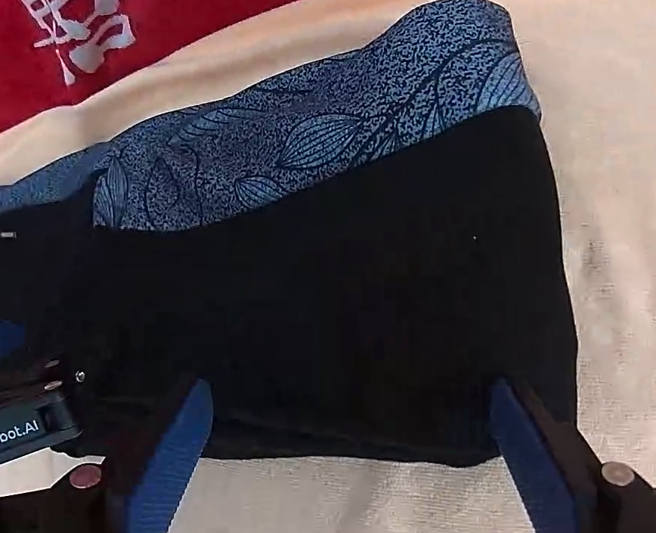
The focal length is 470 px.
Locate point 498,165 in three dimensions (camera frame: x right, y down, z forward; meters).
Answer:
(0.056, -0.033, 0.143)

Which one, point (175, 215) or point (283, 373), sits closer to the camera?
point (283, 373)

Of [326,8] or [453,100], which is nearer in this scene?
[453,100]

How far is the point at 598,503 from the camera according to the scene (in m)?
0.07

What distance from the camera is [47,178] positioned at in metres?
0.34

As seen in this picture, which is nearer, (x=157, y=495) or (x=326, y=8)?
(x=157, y=495)

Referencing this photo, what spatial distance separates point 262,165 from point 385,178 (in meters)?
0.06

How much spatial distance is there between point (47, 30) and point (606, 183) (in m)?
0.40

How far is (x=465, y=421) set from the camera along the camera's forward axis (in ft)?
0.43

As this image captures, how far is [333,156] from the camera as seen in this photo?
176 millimetres

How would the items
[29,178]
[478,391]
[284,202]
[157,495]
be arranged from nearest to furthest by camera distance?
[157,495] < [478,391] < [284,202] < [29,178]

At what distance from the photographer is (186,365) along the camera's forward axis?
187 mm

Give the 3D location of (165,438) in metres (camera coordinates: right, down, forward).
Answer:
(-0.034, 0.036, 0.088)

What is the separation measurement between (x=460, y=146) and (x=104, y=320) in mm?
194

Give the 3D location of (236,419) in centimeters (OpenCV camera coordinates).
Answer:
(-3.6, 5.9, 17.0)

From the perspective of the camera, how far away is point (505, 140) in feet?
0.47

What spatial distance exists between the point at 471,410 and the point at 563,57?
159mm

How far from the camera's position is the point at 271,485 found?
197 mm

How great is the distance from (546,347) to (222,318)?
0.405 ft

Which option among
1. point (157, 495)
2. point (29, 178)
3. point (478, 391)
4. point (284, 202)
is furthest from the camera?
point (29, 178)

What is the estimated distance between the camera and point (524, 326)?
13.4cm

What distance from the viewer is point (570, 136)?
0.17 metres

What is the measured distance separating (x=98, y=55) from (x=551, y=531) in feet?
1.16
